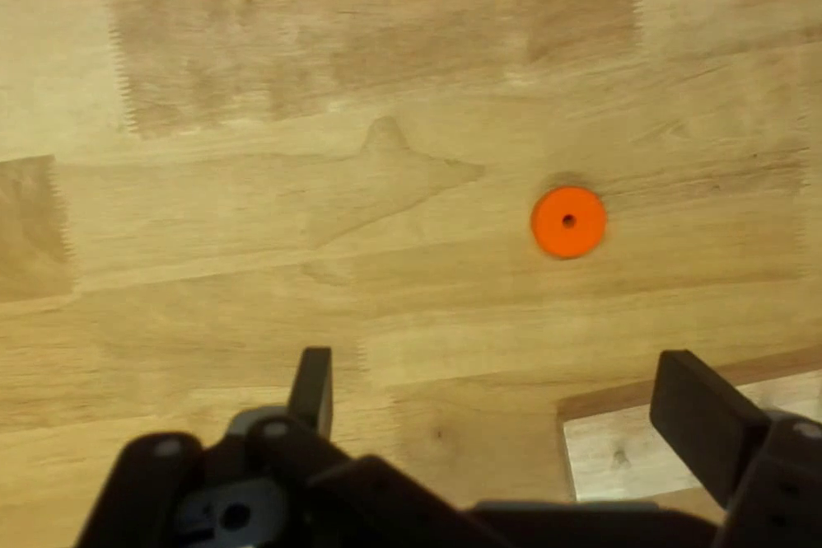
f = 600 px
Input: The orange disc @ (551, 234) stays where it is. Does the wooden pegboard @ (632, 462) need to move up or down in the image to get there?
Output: Up.
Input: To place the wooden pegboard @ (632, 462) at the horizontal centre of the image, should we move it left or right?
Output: Left.
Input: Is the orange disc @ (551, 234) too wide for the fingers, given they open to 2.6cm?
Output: Yes.
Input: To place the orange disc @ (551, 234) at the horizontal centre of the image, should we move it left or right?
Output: Left.
